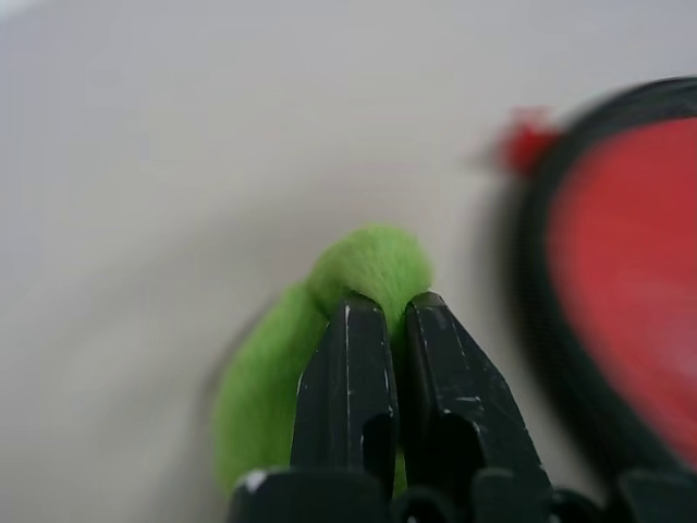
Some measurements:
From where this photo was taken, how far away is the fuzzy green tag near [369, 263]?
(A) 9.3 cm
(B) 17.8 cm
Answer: A
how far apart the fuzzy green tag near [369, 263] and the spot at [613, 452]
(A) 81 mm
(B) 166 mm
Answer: A
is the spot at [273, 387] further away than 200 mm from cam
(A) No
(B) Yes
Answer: A
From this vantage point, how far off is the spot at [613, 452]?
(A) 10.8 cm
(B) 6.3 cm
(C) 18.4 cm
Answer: A
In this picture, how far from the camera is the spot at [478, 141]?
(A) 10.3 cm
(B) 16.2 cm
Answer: B
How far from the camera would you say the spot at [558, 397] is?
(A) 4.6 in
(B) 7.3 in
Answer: A
